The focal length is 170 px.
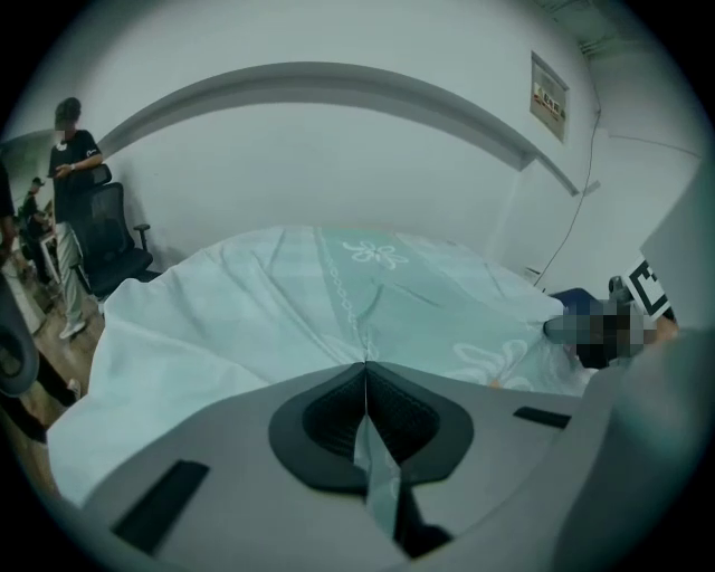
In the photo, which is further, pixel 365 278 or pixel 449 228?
pixel 449 228

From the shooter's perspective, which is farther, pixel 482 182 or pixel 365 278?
pixel 482 182

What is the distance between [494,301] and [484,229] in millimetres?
1014

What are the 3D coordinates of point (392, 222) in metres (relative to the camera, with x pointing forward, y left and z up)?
(0.982, -0.199, 0.369)

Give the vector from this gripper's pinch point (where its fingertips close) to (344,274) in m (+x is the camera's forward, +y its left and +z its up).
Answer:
(0.170, 0.034, 0.069)

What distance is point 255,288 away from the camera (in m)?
0.201

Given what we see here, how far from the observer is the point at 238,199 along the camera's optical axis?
83.8 centimetres

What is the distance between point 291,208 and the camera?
0.904 m

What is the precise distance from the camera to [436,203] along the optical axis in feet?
3.027

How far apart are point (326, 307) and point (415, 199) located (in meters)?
0.952

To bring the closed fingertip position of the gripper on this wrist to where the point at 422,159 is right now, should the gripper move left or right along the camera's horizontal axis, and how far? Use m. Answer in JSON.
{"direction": "right", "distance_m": 0.342}

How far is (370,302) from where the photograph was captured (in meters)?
0.234

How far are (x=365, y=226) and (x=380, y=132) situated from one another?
53.3 cm

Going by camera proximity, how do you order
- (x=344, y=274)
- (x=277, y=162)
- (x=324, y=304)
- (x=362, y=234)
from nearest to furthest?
(x=324, y=304) < (x=344, y=274) < (x=362, y=234) < (x=277, y=162)

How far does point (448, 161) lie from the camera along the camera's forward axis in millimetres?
783

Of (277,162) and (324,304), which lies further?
(277,162)

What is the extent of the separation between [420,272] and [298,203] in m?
0.850

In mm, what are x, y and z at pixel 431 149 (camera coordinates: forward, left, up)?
(751, -400, 750)

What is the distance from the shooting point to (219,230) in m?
0.926

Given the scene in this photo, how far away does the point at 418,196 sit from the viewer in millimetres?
898

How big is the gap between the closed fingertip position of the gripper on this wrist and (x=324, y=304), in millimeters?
113

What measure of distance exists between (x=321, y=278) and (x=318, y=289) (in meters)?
0.030

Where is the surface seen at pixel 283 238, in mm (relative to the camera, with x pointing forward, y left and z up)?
(374, 183, 107)

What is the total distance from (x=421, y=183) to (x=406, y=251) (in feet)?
2.259

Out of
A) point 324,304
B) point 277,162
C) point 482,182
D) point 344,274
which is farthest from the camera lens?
point 482,182

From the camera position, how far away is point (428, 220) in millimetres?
979
